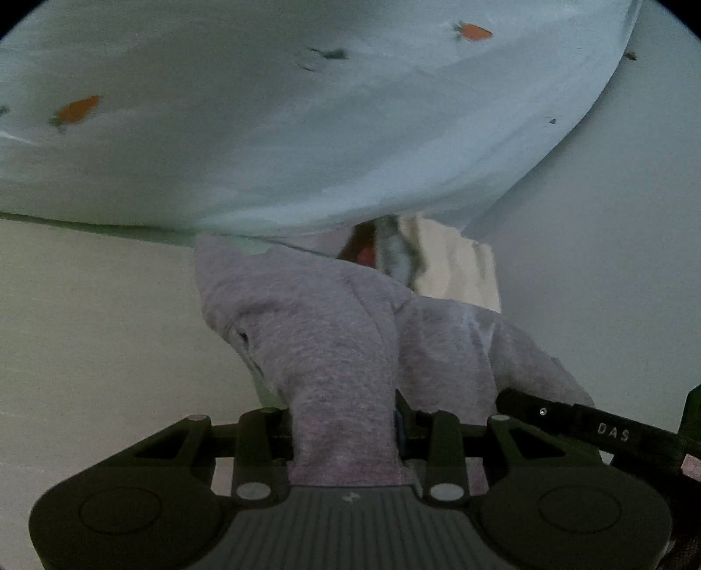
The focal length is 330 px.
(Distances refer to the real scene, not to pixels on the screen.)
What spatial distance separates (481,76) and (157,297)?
555 millimetres

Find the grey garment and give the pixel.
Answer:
(316,333)

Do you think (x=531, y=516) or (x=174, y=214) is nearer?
(x=531, y=516)

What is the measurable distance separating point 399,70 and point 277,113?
0.570 ft

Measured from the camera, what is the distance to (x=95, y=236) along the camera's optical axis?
1.046ft

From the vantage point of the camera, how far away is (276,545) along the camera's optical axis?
1.77 inches

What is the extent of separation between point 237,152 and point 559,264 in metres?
0.616

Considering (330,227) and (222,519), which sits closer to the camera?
(222,519)

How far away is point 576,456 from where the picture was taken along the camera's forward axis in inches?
2.54

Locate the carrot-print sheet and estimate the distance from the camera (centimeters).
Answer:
[307,132], 39.4 centimeters

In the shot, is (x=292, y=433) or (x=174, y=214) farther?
(x=174, y=214)

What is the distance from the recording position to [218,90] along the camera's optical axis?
0.957ft

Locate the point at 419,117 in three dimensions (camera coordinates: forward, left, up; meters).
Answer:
(0.422, -0.106, 0.305)

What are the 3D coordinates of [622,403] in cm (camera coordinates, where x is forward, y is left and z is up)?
(40.7, -47.4, -14.9)

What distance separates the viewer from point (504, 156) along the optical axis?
21.98 inches

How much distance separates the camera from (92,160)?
0.975 feet

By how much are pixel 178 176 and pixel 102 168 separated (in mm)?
118

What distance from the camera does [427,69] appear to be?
348mm

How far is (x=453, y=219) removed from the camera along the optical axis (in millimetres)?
681

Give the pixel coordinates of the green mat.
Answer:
[174, 236]
